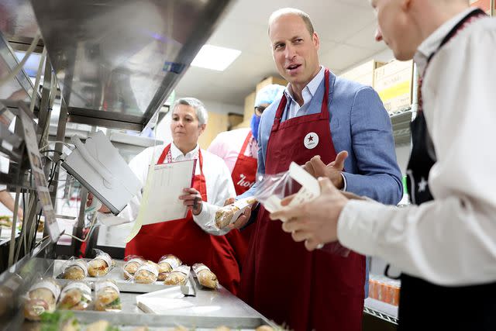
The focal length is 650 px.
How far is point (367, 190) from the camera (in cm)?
196.8
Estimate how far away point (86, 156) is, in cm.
207.2
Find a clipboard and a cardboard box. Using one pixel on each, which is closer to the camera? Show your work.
Clipboard: pixel (164, 194), depth ≈ 240.7 cm
Cardboard box: pixel (394, 84), depth ≈ 322.2 cm
Compare the depths: 240.7 < 322.2
Answer: clipboard
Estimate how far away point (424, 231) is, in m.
1.37
